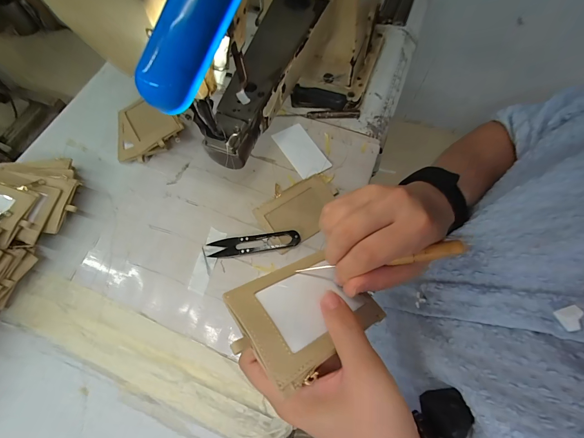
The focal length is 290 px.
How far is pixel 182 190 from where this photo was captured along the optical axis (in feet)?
1.343

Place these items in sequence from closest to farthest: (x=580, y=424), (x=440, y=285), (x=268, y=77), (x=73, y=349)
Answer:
(x=580, y=424)
(x=440, y=285)
(x=268, y=77)
(x=73, y=349)

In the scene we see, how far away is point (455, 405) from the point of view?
0.212m

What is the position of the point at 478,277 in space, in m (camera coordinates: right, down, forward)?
(0.154, 0.048, 0.235)

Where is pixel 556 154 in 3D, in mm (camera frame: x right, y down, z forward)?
(220, -54, 238)

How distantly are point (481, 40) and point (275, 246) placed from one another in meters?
1.591

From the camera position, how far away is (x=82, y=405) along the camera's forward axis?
310mm

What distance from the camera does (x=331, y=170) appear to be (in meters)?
0.433

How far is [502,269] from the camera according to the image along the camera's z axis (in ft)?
0.730

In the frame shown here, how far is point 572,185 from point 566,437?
0.527 feet

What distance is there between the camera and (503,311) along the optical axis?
0.694ft

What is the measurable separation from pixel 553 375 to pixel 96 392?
0.412 m

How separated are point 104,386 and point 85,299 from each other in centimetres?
10.4

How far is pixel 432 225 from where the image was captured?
186 millimetres

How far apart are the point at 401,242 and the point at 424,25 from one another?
131.3 centimetres

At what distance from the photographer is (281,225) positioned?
390 mm

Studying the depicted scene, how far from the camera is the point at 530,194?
0.223 metres

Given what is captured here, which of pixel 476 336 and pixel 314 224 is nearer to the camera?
pixel 476 336

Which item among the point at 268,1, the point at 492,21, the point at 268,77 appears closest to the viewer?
the point at 268,77

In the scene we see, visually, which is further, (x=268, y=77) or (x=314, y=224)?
(x=314, y=224)

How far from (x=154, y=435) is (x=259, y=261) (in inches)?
8.38

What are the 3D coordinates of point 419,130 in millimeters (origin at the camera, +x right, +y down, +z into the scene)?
(654, -453, 1462)

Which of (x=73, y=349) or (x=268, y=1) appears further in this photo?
(x=268, y=1)
